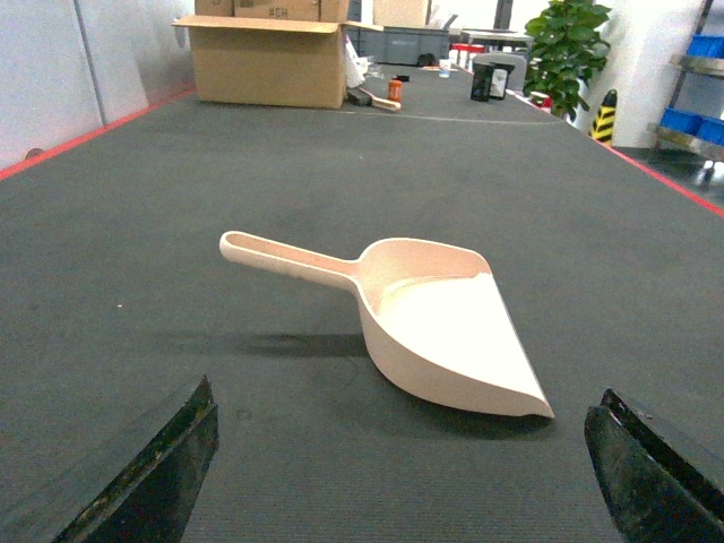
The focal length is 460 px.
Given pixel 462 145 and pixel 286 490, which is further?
pixel 462 145

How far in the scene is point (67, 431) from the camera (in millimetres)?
335

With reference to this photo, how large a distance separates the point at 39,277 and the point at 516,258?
60.0 centimetres

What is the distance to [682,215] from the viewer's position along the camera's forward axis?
0.758m

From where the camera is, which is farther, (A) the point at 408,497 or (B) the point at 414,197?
(B) the point at 414,197

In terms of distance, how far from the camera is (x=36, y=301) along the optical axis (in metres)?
0.495

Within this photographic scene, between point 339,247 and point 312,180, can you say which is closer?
point 339,247

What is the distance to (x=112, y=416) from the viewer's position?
13.62 inches

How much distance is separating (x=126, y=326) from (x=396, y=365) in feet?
0.908

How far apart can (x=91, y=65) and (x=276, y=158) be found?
0.524 metres

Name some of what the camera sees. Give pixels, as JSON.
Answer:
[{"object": "open cardboard box", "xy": [268, 61]}]

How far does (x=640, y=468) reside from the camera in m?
0.083

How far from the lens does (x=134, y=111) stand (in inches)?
50.82

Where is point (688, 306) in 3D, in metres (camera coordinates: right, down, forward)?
(0.356, 0.027, 0.512)

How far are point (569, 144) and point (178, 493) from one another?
1.263 metres

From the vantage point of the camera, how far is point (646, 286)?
0.552 meters

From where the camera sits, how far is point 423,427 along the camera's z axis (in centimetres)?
35.9

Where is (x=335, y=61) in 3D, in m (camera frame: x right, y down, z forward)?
(-0.116, -0.682, 1.406)
